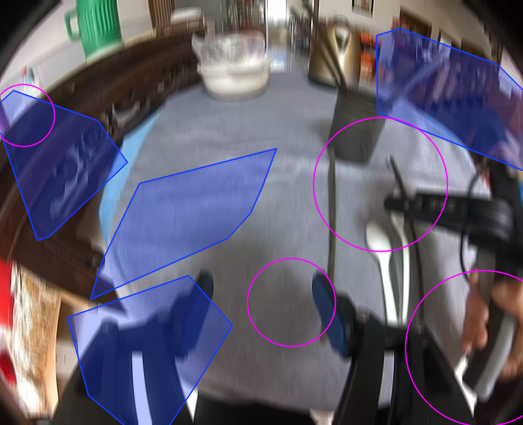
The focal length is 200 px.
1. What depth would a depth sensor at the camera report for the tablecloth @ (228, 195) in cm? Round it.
24
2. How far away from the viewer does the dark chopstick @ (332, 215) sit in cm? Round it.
22
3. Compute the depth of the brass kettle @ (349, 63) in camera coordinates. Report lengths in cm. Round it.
36
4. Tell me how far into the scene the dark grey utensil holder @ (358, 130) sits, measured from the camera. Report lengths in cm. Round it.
22
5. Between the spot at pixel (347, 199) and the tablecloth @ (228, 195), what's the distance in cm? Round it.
15
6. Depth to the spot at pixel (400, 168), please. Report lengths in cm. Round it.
27
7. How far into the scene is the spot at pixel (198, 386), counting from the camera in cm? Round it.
14
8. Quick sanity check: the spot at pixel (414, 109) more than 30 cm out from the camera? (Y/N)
Y
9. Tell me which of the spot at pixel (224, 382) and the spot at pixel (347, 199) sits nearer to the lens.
spot at pixel (224, 382)
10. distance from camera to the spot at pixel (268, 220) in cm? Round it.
22
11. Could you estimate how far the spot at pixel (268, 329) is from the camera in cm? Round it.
16
